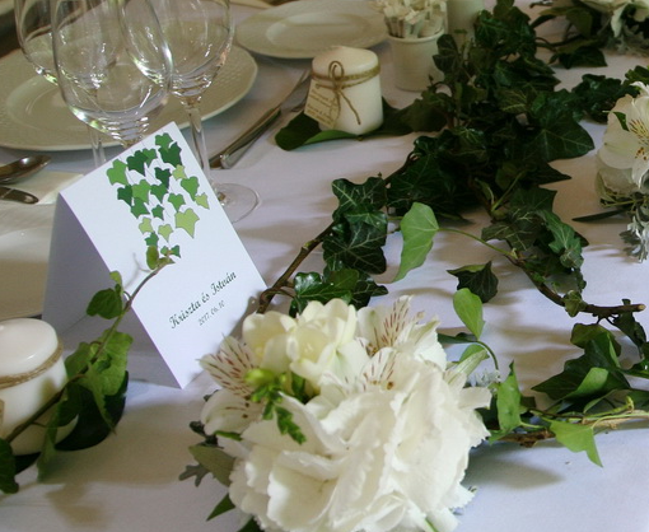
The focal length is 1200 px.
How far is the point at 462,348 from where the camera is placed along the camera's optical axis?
0.88 meters

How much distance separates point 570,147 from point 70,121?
535 millimetres

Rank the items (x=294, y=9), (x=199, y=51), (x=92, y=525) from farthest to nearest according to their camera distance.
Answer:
(x=294, y=9), (x=199, y=51), (x=92, y=525)

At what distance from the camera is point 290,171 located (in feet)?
3.96

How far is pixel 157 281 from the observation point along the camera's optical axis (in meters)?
0.89

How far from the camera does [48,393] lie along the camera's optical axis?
866 mm

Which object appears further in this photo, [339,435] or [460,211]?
[460,211]

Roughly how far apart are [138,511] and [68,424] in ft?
0.28

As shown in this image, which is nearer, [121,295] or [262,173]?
[121,295]

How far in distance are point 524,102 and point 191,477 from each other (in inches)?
19.6

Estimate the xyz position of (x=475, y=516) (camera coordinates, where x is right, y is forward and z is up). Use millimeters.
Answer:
(94, 751, -155)

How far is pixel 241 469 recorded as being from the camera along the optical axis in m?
0.70

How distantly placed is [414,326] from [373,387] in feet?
0.20

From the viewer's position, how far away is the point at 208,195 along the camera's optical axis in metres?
0.94

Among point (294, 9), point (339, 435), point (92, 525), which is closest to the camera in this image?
point (339, 435)

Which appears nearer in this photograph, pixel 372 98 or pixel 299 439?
pixel 299 439

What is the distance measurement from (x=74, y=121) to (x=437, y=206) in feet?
1.43

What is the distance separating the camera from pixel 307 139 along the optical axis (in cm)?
123

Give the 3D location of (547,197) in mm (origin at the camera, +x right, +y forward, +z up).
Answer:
(187, 990, 57)

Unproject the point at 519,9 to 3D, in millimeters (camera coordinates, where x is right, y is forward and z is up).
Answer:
(233, 1408, 308)

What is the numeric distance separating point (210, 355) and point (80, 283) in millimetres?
126

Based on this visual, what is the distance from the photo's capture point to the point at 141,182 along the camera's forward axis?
2.91 feet

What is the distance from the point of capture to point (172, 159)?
903mm
